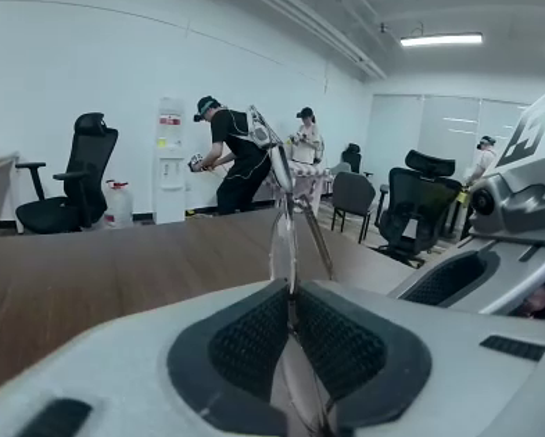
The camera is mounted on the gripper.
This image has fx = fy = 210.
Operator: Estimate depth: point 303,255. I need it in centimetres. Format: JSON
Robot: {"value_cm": 54}
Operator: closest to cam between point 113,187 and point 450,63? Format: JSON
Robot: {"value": "point 113,187"}
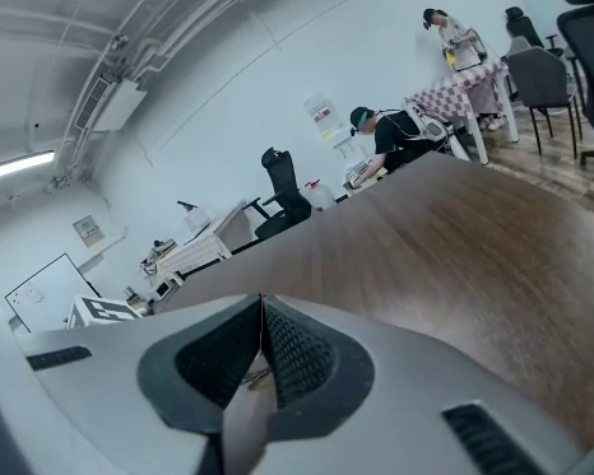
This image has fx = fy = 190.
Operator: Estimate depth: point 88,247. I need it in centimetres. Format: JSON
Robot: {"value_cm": 232}
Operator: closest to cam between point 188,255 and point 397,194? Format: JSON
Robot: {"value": "point 397,194"}
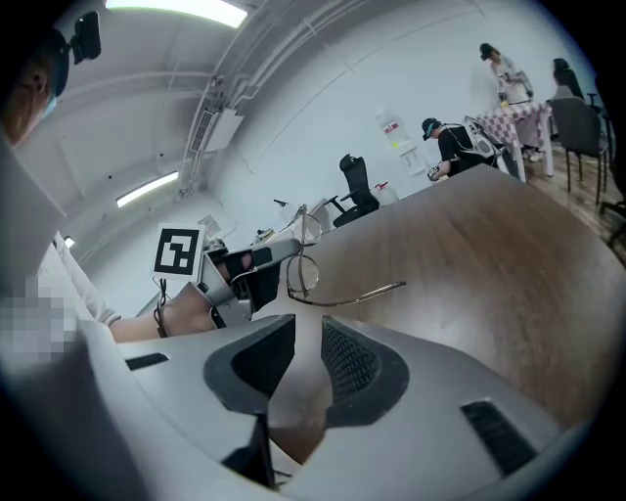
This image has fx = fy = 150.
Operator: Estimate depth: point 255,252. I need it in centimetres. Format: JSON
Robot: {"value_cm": 18}
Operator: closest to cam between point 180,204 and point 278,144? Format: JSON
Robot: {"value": "point 278,144"}
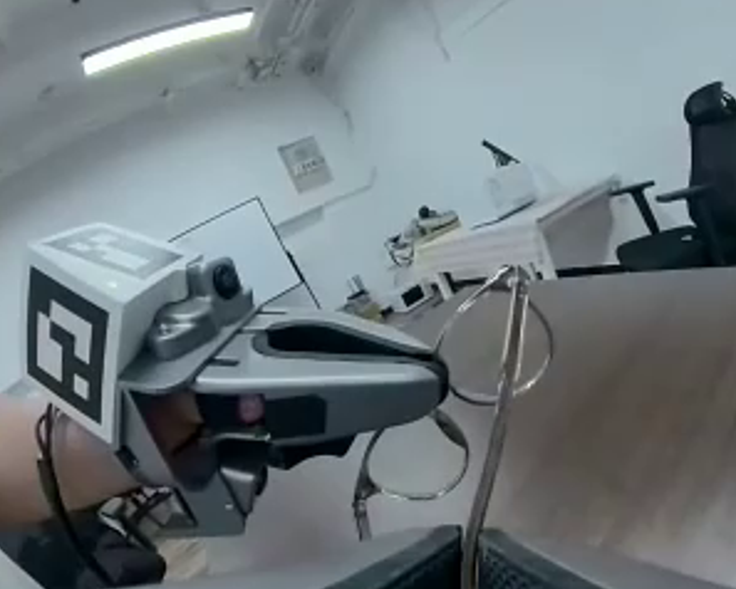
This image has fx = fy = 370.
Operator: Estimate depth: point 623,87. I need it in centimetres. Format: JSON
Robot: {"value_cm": 172}
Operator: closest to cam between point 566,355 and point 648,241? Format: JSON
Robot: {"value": "point 566,355"}
